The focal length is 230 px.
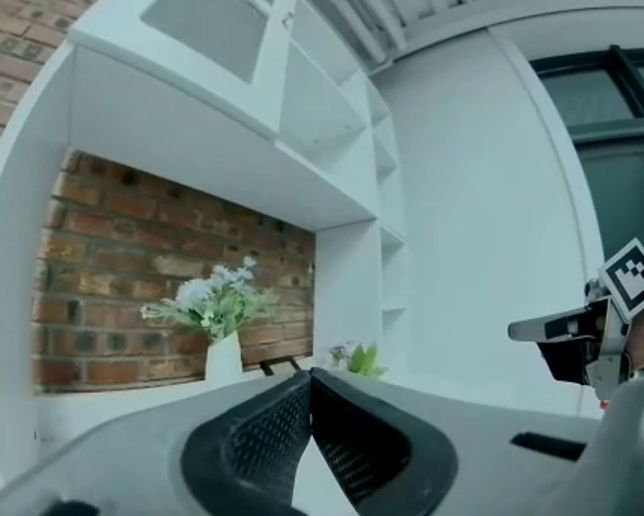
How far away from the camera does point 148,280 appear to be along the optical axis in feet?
1.34

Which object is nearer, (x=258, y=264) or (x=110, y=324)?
(x=110, y=324)

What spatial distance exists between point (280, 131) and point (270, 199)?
32.8 cm

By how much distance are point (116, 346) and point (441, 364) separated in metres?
1.17

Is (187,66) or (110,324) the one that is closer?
(187,66)

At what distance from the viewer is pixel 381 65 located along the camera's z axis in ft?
4.13

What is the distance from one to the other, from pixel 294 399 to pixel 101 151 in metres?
0.49

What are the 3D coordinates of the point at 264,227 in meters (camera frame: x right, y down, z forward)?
(-0.181, -0.095, 0.694)

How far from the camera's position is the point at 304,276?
2.713 feet

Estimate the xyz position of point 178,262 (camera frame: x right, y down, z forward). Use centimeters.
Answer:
(-33.3, 1.1, 46.9)

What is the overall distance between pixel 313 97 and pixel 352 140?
0.21m

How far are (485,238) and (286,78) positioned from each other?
1007mm

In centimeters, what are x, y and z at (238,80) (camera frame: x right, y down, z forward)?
(-11.2, -24.9, 25.6)

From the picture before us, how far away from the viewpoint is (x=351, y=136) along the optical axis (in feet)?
2.38

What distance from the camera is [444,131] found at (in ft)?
3.63

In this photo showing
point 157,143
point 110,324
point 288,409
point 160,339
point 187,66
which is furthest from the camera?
point 160,339

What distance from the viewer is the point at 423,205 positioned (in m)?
1.11

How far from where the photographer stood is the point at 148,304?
15.89 inches

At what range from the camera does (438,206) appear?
1.07 meters

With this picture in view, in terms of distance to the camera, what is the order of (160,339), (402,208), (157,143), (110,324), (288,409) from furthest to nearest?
1. (402,208)
2. (160,339)
3. (110,324)
4. (157,143)
5. (288,409)

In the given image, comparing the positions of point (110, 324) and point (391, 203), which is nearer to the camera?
point (110, 324)

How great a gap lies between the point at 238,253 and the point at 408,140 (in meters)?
1.18

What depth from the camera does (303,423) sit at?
95 millimetres
